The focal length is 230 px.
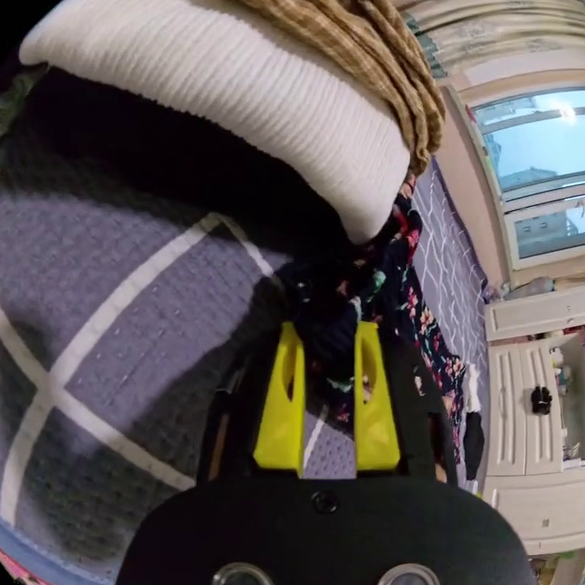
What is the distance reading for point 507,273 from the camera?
1516mm

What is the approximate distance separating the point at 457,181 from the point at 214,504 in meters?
1.977

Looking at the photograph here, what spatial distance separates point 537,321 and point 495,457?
1.101m

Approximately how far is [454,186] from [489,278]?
0.936m

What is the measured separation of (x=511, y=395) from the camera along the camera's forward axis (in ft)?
3.245

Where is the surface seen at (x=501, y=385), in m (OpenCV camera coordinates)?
(1.430, 0.610, 1.093)

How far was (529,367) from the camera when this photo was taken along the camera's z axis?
39.65 inches

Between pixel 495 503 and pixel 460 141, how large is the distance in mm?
2332

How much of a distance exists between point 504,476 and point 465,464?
1.607 ft

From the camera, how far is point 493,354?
129.5 centimetres

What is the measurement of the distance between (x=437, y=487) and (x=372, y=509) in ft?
0.060

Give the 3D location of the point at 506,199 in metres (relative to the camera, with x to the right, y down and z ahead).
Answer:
(1.727, -0.863, 1.339)

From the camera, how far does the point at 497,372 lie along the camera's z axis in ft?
3.865

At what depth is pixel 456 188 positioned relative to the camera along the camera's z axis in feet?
4.497

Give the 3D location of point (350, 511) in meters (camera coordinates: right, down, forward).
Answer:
(0.011, 0.049, 0.037)

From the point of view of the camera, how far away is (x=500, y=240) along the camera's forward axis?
4.604 feet

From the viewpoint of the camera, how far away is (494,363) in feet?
4.080

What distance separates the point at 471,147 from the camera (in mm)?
1139
